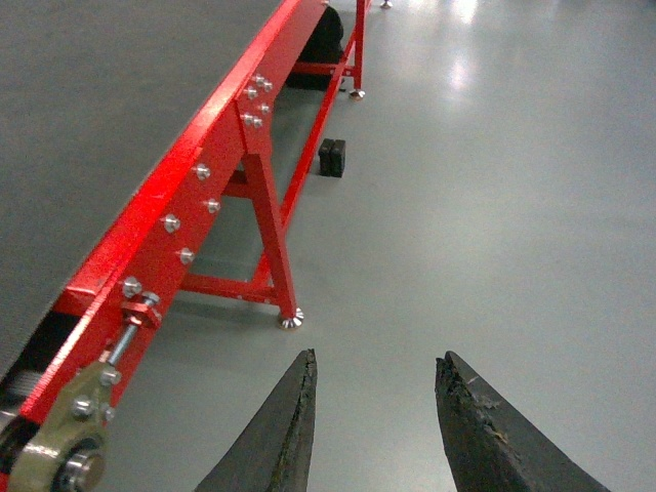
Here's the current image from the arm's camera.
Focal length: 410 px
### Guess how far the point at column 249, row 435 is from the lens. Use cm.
6.8 centimeters

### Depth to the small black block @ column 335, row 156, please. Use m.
1.630 meters

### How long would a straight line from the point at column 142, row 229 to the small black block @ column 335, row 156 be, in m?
1.300 meters

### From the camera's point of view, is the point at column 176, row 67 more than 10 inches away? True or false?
true

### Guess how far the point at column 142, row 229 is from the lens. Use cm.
39.8 centimeters

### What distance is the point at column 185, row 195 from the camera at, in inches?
18.1 inches

